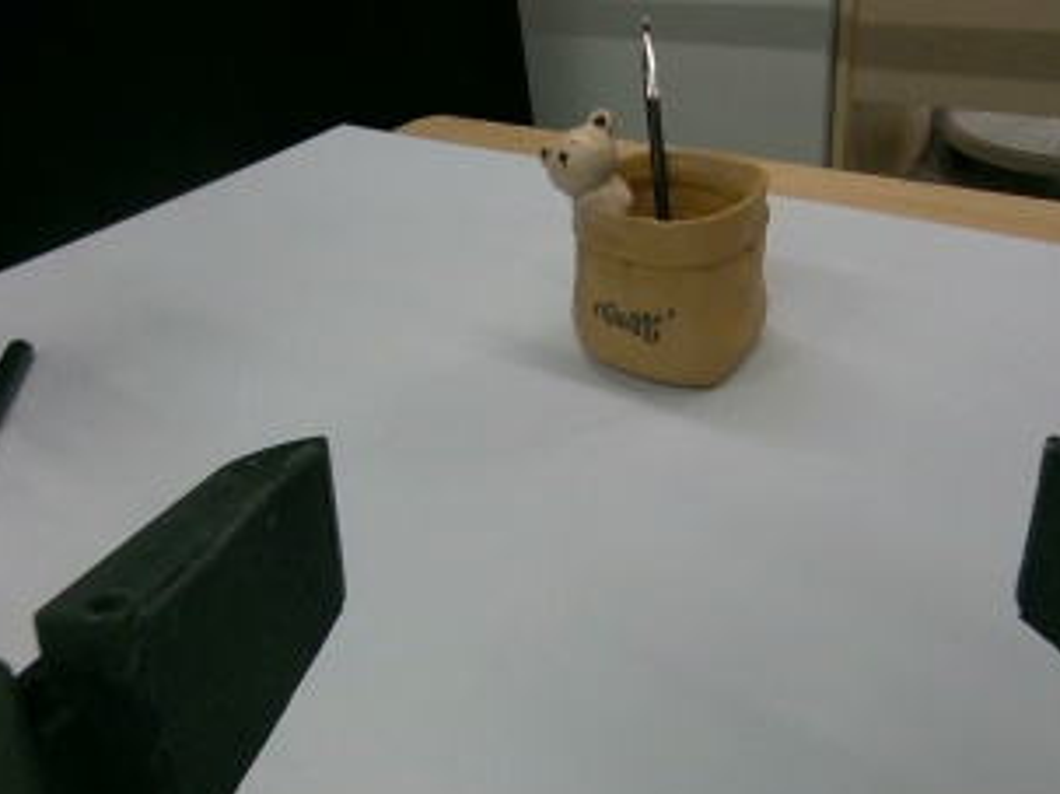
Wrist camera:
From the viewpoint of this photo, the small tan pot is 289 millimetres away.
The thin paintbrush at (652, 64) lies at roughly 326 millimetres from the camera.
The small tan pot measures 73 millimetres across.
